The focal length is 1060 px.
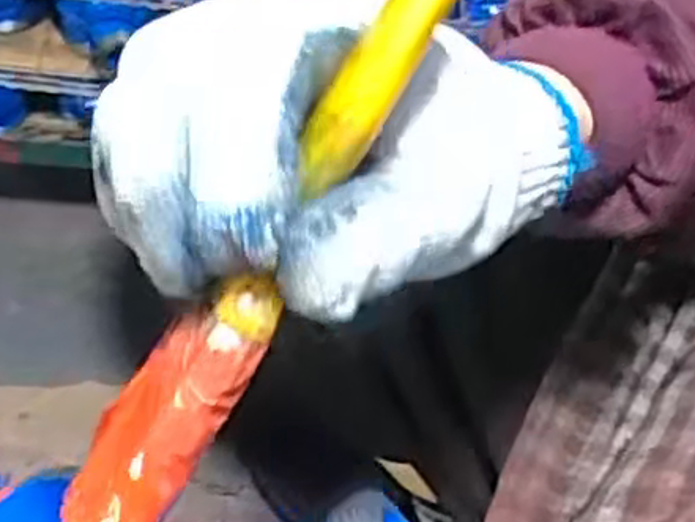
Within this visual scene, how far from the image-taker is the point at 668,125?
0.350 meters

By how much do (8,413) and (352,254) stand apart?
0.682 meters

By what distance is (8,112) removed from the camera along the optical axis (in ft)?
2.747

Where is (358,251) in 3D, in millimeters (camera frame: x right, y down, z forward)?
(2, -2, 206)

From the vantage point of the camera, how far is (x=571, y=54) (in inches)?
14.11

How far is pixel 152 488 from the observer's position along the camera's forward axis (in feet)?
0.708

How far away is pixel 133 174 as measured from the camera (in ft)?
0.713

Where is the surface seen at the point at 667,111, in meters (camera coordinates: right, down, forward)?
(0.103, -0.049, 0.349)

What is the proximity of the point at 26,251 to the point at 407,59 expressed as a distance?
2.483ft

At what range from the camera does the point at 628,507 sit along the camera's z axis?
43.1cm

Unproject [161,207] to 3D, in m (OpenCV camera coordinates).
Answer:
(-0.038, -0.011, 0.213)

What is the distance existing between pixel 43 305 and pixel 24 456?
0.443 feet

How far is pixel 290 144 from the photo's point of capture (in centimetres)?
20.6

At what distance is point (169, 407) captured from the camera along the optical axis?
21.5 cm

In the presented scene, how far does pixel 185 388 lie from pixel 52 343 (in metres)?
0.682

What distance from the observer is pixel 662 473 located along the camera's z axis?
43.0 cm
